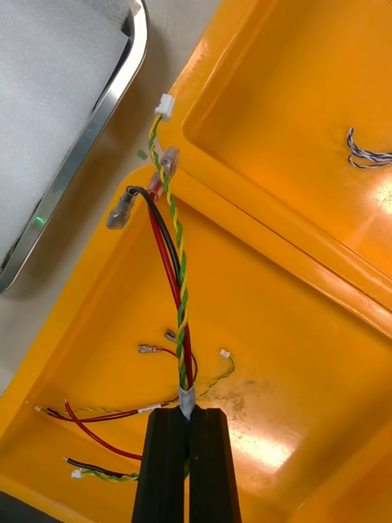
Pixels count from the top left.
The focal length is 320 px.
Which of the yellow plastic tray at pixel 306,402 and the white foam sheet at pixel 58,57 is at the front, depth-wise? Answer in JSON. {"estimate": "white foam sheet"}
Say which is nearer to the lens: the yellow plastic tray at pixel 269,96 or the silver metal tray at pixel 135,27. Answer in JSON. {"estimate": "silver metal tray"}
